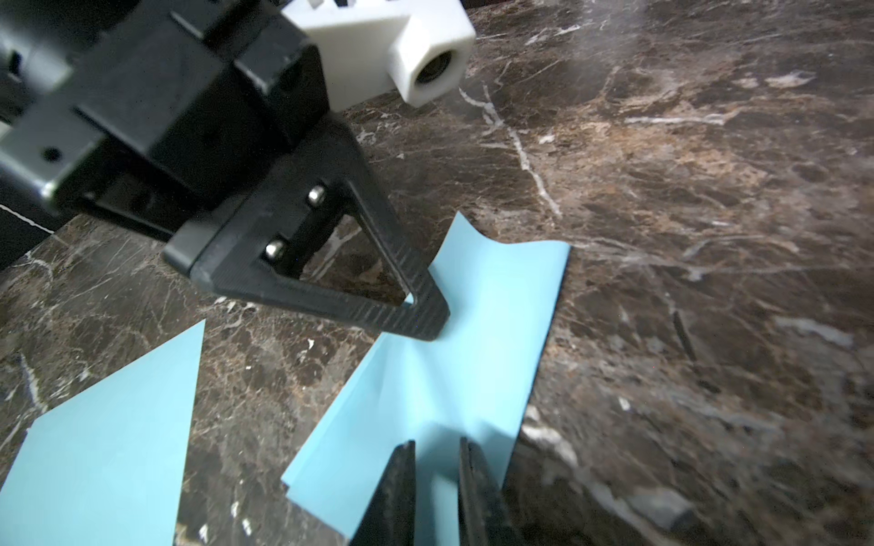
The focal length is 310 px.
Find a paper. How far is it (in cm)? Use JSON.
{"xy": [92, 486], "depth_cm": 14.5}
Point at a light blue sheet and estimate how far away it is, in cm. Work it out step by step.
Location: (438, 391)
Edge pixels: (378, 338), (518, 431)
Size in the image = √((518 − 378)² + (431 − 338)²) = 168 px
Physical size ≈ 6.7 cm
Depth = focal length × physical size / size in the image = 310 × 6.7 / 168 = 12.4 cm
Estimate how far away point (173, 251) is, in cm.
8.7
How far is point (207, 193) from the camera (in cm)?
8.3
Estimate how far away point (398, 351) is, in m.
0.131
